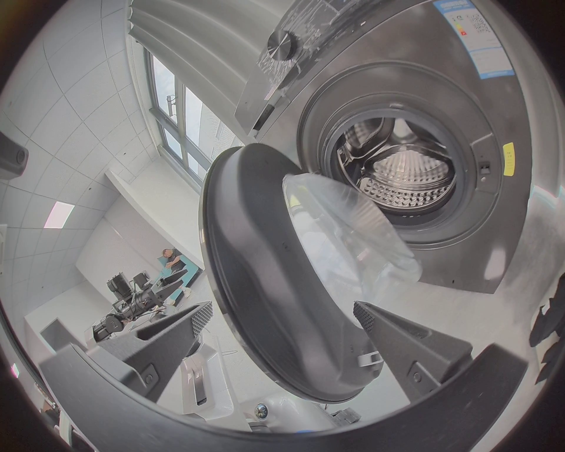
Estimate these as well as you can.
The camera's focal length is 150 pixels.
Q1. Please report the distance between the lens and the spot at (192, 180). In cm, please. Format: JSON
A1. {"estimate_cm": 339.1}

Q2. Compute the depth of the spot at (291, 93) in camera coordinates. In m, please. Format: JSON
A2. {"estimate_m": 0.242}

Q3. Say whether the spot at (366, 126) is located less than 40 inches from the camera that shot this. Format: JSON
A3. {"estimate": true}

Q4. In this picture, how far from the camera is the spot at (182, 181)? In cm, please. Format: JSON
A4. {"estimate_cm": 333.0}

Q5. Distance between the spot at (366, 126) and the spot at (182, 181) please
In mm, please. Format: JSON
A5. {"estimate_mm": 4106}

